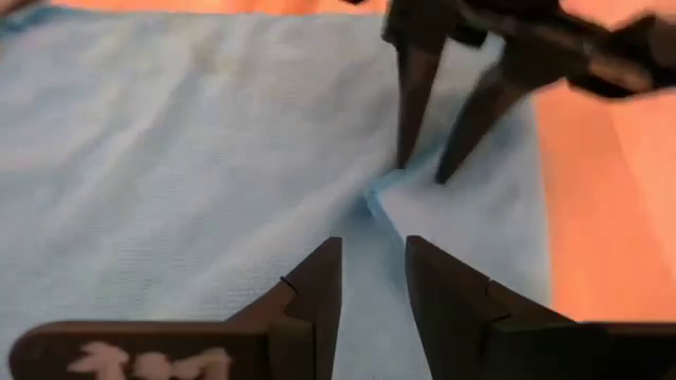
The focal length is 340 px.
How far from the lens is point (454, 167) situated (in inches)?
6.64

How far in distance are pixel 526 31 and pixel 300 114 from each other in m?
0.124

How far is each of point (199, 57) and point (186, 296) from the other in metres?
0.160

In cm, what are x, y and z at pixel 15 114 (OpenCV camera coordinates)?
(-17.5, -4.1, 18.4)

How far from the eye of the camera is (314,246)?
0.163 metres

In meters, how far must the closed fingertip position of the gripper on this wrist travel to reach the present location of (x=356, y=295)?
0.052

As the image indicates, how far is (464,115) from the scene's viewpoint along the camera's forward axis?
165mm

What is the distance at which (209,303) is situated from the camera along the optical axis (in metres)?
0.143

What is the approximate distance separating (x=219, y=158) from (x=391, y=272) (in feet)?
0.353

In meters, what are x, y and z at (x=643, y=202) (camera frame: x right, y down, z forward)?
(0.183, 0.007, 0.204)

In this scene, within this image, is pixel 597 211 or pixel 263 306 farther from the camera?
pixel 597 211

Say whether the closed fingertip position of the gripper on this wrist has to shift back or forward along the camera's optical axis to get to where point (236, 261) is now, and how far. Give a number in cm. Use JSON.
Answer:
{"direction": "forward", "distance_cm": 4.6}

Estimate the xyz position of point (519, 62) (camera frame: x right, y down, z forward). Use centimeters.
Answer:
(8.0, -5.7, 15.1)

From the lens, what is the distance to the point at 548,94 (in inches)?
9.87

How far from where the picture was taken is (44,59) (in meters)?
0.209

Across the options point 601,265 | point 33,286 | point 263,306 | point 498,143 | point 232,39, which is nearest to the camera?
point 263,306

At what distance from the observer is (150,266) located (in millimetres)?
149

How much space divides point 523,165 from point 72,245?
24.1 cm

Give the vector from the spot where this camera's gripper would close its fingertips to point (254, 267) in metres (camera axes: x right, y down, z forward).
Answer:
(-0.049, 0.016, 0.045)

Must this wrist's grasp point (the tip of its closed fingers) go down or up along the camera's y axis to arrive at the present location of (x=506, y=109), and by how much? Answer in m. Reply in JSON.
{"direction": "up", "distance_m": 0.057}

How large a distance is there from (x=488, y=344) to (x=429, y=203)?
0.131 meters

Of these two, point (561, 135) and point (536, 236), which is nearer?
point (536, 236)

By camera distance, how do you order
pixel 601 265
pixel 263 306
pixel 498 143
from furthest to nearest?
pixel 498 143, pixel 601 265, pixel 263 306

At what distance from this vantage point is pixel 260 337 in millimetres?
35

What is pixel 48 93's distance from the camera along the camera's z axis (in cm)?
19.4

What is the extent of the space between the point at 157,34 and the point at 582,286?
11.76 inches

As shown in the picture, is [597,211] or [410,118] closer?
[410,118]
